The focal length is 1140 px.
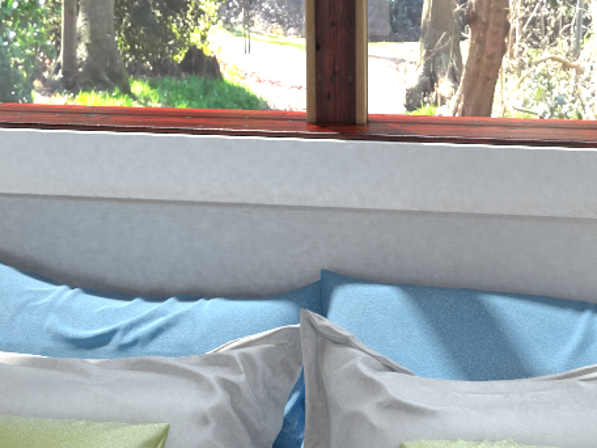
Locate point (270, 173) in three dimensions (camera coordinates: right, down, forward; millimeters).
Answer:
(-65, -121, 2720)

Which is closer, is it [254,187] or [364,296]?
[364,296]

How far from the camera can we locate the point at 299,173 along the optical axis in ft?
8.87

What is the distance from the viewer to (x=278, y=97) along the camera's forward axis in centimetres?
280

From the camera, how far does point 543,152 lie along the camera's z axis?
101 inches

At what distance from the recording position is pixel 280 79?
279cm

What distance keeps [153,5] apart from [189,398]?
1.02 metres

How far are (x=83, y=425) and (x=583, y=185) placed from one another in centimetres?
119

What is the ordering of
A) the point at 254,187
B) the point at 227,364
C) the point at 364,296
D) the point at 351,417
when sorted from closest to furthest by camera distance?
1. the point at 351,417
2. the point at 227,364
3. the point at 364,296
4. the point at 254,187

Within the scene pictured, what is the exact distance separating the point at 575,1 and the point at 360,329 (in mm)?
898

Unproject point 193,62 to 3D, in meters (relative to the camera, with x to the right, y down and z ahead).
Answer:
(-0.26, -0.40, 2.83)

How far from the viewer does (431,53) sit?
2.69 m

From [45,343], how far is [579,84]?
4.41ft

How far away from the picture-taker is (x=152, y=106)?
9.47 ft

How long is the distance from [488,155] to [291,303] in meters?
0.56

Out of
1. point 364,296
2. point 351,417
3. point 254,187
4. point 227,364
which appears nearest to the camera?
point 351,417

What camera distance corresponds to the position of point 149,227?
279cm

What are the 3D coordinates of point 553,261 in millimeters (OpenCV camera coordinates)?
(581, 85, 2588)

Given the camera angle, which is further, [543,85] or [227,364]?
[543,85]

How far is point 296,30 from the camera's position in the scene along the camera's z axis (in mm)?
2745

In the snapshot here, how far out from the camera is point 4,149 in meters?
2.85

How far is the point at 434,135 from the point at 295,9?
1.51ft
